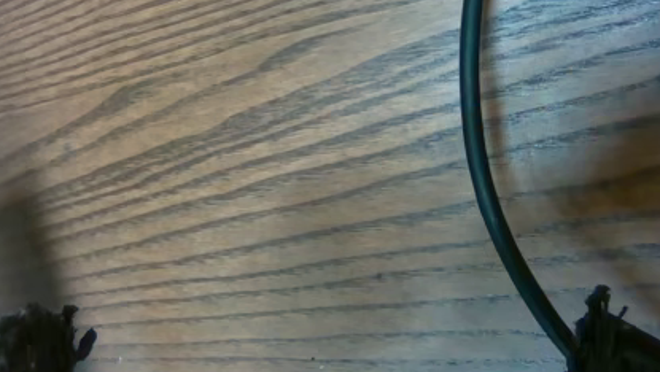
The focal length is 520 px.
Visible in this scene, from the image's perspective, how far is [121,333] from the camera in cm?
21.1

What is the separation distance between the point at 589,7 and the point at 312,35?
0.075 m

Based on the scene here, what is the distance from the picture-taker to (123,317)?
0.209 meters

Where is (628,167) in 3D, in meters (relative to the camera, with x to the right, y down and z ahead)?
(0.072, -0.004, 0.123)

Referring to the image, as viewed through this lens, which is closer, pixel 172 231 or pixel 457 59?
pixel 457 59

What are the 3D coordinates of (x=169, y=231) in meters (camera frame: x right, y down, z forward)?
(-0.059, 0.016, 0.191)

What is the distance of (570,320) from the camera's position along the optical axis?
5.35 inches

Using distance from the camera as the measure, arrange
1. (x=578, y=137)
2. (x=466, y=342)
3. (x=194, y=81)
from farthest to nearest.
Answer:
1. (x=194, y=81)
2. (x=466, y=342)
3. (x=578, y=137)

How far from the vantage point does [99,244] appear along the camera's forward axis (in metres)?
0.209

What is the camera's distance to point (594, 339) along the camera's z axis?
0.091 metres

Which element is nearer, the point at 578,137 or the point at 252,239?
the point at 578,137

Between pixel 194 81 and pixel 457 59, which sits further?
pixel 194 81

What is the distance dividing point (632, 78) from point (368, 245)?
0.271ft

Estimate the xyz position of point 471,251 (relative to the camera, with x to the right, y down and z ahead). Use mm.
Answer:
(39, 18, 144)

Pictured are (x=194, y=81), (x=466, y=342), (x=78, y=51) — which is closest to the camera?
(x=466, y=342)

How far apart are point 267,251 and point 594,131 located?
0.104 metres

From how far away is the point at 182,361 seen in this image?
0.654 ft

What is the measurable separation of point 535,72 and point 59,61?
17.7 centimetres

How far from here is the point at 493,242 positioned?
0.137 metres

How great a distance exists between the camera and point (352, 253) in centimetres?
16.0

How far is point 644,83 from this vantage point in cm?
11.9

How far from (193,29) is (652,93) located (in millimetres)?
136

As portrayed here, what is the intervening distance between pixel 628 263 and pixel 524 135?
0.039 metres
